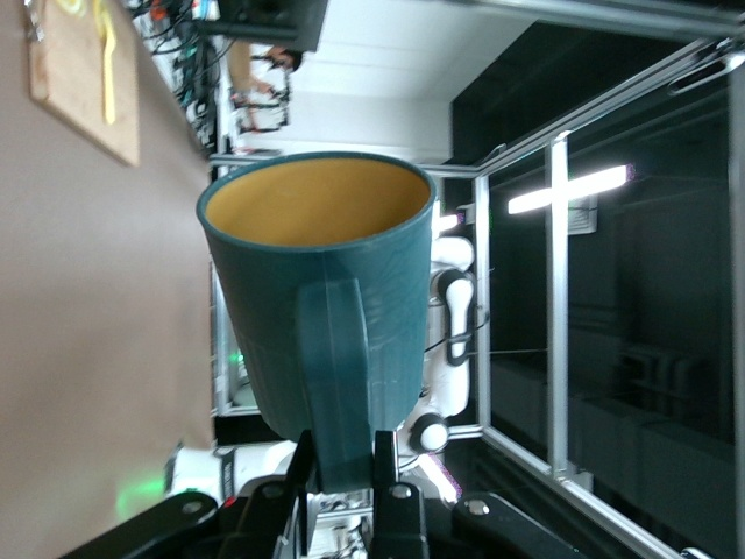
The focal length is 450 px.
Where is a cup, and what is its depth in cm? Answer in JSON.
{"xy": [319, 262], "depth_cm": 12.2}
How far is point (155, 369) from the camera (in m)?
1.007
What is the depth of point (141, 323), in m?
0.899
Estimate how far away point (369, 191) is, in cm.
18.5
